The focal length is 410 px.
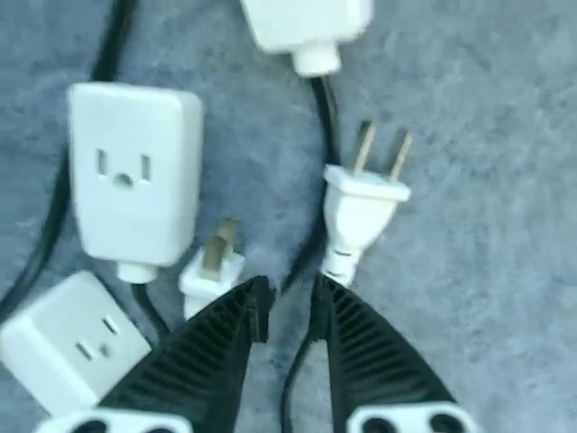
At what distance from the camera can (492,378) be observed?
144 mm

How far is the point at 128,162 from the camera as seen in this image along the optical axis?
0.106 metres

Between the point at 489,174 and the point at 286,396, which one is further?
the point at 286,396

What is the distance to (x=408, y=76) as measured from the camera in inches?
4.57

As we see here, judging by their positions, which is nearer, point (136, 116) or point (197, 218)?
point (136, 116)

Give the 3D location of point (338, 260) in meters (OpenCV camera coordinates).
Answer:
(0.012, 0.013, 0.120)

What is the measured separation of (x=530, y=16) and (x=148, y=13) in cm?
10.5

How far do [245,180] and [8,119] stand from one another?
7.4 cm

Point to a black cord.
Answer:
(290,380)

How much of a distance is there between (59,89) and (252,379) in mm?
113

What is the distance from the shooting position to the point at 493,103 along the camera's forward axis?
117 mm

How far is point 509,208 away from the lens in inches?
4.95

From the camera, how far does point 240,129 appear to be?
0.399 ft

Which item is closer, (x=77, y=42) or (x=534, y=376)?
(x=77, y=42)

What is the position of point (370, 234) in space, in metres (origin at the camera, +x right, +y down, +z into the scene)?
(0.021, 0.005, 0.118)

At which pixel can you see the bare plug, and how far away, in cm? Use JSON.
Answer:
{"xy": [361, 210], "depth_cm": 11.3}

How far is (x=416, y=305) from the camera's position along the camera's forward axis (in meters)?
0.136

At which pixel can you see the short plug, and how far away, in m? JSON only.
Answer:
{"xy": [209, 271], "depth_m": 0.116}

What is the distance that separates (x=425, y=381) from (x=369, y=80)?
0.263ft

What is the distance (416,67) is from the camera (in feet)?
0.378
